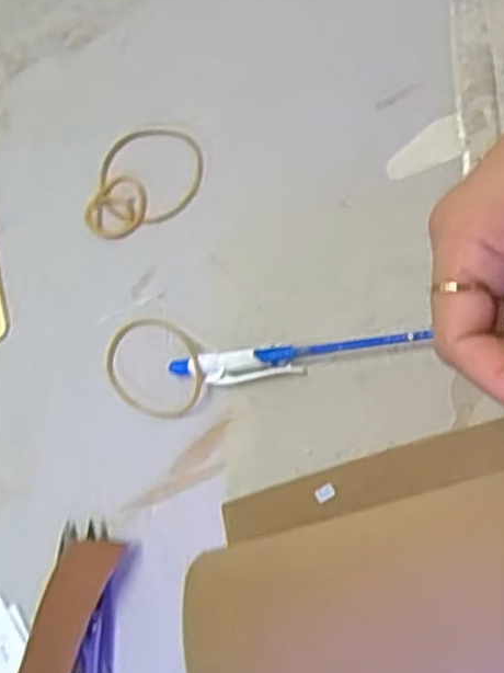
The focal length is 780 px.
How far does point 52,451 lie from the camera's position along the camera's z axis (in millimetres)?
346

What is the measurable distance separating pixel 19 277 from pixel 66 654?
16.5 cm

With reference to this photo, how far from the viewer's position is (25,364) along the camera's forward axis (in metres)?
0.36

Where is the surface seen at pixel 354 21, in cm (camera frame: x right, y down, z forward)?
(5.0, -14.7, 38.7)

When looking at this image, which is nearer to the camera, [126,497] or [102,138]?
[126,497]

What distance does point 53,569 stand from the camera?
0.33 m

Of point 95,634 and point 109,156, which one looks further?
point 109,156

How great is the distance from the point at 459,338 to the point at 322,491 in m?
0.10

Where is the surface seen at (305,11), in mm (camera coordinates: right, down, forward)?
(27, -152, 392)

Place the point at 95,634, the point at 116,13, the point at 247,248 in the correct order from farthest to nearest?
the point at 116,13, the point at 247,248, the point at 95,634

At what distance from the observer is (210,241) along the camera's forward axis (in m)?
0.36

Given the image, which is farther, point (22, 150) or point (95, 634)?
point (22, 150)

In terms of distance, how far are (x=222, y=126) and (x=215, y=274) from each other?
7.3cm

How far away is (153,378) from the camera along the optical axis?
1.142 ft

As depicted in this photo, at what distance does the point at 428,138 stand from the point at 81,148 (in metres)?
0.16

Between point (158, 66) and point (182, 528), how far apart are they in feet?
0.71

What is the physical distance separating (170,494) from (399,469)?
0.10 m

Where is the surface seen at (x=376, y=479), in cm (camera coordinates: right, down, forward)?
(5.2, 5.9, 31.4)

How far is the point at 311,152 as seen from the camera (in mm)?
375

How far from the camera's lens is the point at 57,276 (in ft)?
1.21

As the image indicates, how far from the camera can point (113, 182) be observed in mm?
376

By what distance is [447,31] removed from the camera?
0.37 metres

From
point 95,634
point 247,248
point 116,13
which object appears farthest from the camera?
point 116,13
